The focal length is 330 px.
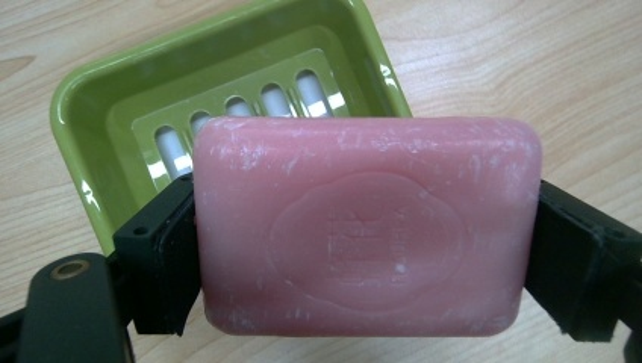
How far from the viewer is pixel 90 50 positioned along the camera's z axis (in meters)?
0.159

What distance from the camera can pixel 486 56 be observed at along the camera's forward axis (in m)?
0.166

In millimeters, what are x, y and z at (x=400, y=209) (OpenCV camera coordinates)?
(17, 6, 69)

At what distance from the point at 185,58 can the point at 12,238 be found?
0.123m

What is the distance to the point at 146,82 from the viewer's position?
13.7cm

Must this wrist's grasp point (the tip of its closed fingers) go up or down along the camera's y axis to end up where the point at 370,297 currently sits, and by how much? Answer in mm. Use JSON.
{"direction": "down", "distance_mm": 18}

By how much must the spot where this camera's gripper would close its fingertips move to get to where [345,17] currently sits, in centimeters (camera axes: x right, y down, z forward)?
(0.0, -7.3, 1.7)

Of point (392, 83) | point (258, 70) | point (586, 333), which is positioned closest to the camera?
point (586, 333)

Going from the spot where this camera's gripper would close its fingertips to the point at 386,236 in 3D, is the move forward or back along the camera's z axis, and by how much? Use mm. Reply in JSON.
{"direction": "back", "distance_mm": 43}

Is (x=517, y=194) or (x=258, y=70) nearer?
(x=517, y=194)

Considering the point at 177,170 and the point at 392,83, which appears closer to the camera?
the point at 392,83

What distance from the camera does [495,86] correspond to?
16.6 cm

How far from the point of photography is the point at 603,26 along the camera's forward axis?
17.0 centimetres

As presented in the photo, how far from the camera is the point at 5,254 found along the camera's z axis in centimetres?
15.7

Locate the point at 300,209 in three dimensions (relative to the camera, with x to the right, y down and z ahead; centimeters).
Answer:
(-0.4, 0.6, 6.9)

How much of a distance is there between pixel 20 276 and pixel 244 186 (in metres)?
0.162

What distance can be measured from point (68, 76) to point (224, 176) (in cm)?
10.0

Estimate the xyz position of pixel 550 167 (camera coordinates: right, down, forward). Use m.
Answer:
(0.118, -0.008, 0.168)

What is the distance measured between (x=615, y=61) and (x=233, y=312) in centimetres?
21.8

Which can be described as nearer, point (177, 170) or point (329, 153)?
point (329, 153)

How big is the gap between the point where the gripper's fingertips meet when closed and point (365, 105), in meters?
0.053

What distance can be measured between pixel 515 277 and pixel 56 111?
15.7 centimetres

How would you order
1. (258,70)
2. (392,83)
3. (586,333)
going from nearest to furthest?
(586,333) < (392,83) < (258,70)

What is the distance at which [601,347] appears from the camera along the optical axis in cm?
16.9

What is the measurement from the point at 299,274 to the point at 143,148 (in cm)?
11.2

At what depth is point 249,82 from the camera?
151 millimetres

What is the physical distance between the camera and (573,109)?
0.169 m
